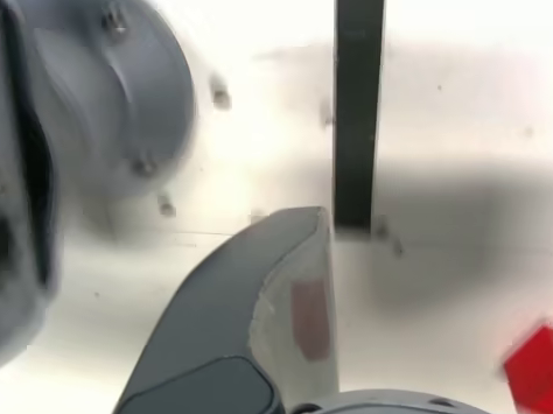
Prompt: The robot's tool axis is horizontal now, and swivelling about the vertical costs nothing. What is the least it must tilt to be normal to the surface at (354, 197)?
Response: About 90 degrees.

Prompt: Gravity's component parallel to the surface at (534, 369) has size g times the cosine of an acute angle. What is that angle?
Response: About 1 degree.

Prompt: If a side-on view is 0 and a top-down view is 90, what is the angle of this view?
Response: About 59 degrees.

